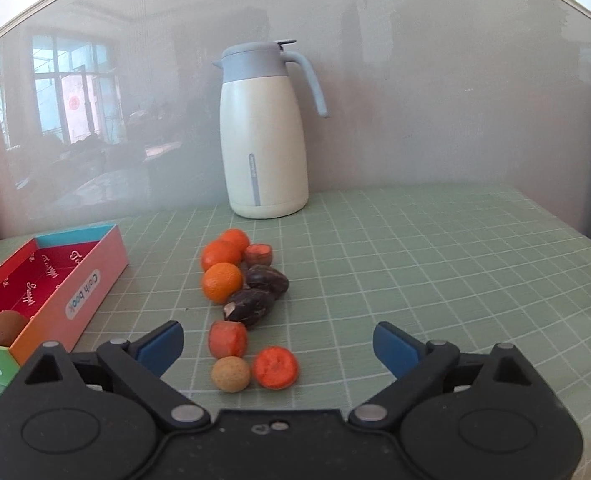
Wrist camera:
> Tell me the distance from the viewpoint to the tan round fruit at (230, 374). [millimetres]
184 millimeters
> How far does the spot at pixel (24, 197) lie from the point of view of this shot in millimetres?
521 millimeters
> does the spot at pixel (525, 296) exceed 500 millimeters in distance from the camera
no
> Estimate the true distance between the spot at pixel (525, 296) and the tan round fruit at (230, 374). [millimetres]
278 millimeters
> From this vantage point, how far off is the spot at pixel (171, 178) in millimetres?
543 millimeters
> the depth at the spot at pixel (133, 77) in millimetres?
458 millimeters
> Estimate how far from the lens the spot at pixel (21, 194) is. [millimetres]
517 millimeters
